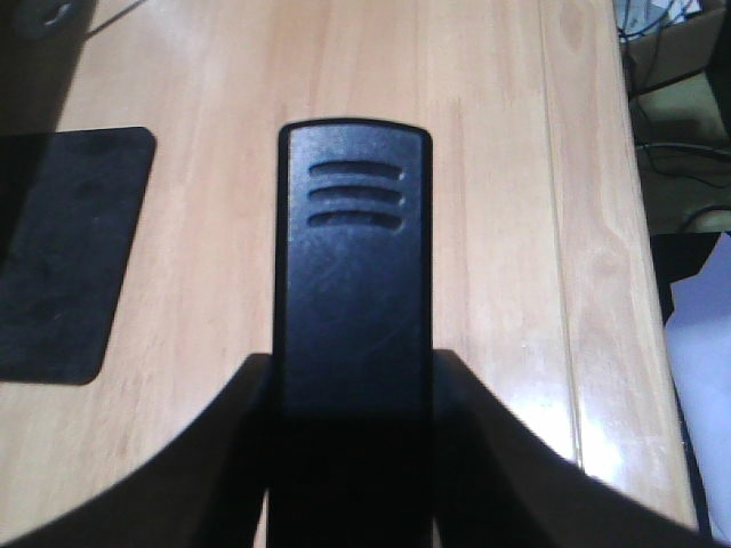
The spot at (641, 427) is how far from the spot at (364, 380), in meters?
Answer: About 0.21 meters, straight-line.
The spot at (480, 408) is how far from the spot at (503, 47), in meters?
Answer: About 0.31 meters, straight-line.
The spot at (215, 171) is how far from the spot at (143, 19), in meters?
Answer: About 0.17 meters, straight-line.
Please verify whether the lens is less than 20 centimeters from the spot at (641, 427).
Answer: no
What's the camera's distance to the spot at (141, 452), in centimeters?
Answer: 31 centimeters, roughly.
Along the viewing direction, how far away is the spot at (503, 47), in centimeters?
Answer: It's roughly 35 centimeters from the lens.
